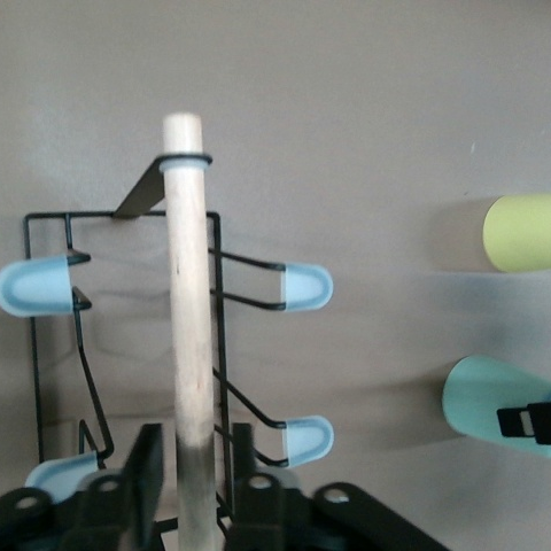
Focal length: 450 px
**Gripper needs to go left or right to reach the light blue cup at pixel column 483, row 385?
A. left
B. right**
B

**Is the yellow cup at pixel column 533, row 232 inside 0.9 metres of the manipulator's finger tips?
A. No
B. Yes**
B

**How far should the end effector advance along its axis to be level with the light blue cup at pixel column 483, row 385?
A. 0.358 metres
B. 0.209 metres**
B

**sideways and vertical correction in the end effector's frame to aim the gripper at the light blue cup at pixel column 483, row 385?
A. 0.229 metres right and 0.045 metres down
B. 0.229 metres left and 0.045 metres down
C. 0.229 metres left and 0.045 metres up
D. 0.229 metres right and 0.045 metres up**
A

